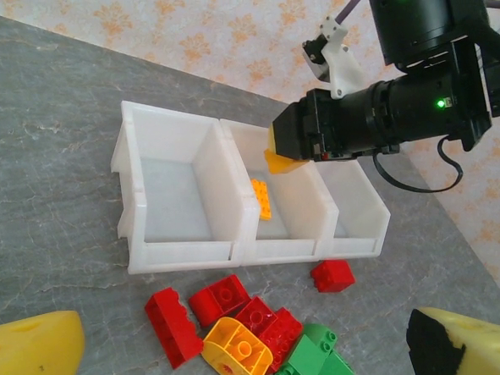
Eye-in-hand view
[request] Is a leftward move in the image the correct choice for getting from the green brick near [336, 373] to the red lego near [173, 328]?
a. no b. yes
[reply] b
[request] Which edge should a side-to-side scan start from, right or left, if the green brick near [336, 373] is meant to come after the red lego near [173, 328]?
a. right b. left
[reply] b
